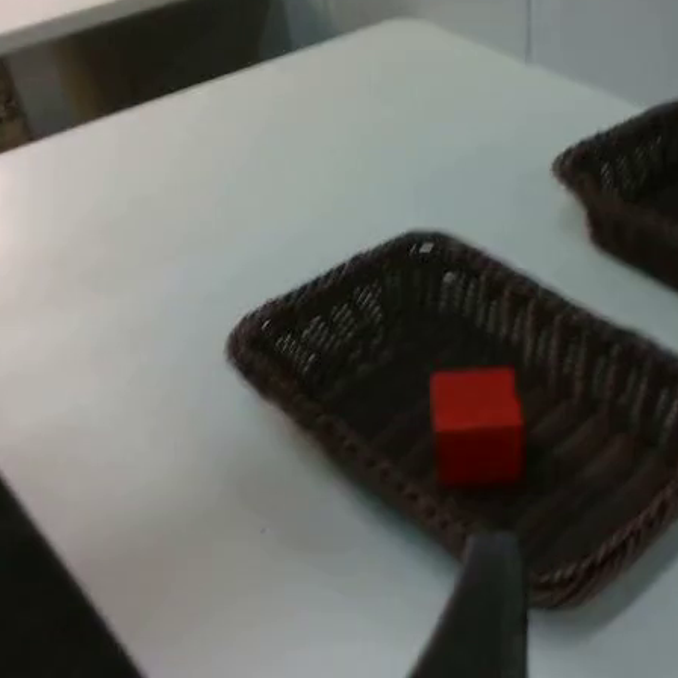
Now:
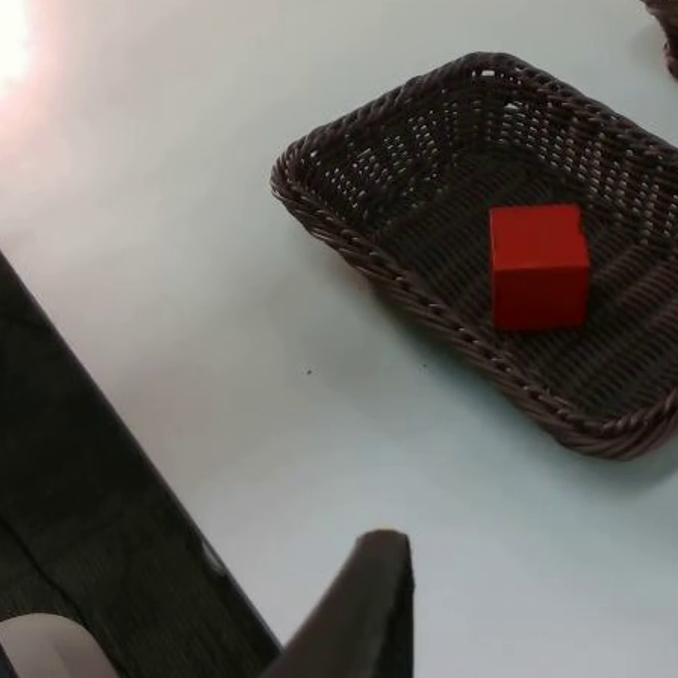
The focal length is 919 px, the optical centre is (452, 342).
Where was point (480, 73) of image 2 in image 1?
[419, 249]
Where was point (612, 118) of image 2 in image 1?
[538, 291]
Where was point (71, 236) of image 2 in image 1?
[30, 406]
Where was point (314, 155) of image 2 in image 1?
[265, 325]
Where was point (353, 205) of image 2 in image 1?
[304, 368]
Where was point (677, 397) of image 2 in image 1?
[608, 548]
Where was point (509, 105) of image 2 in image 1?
[446, 276]
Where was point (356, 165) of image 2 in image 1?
[306, 332]
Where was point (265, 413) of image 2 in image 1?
[218, 576]
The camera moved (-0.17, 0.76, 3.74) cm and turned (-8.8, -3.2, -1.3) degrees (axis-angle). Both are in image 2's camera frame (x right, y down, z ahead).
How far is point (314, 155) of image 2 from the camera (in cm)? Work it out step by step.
Match in image 1: (265, 325)
Lens distortion: small
Without the rotation = (265, 325) rotated by (8.8, 3.2, 1.3) degrees = (318, 179)
Parallax in y = 179 - 155 = 24 px
Pixels from centre = 179 - 342 = -163 px
Depth = (focal length * move down - pixels from centre * move ahead) / parallax = (919 * 0.76 - (-163) * 3.74) / 24 = (698.44 - (-609.62)) / 24 = 1308.06 / 24 = 54.5 cm
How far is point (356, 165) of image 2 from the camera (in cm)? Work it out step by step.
Match in image 1: (306, 332)
Lens distortion: small
Without the rotation = (306, 332) rotated by (8.8, 3.2, 1.3) degrees = (359, 187)
Parallax in y = 187 - 165 = 22 px
Pixels from centre = 187 - 342 = -155 px
Depth = (focal length * move down - pixels from centre * move ahead) / parallax = (919 * 0.76 - (-155) * 3.74) / 22 = (698.44 - (-579.7)) / 22 = 1278.14 / 22 = 58.1 cm
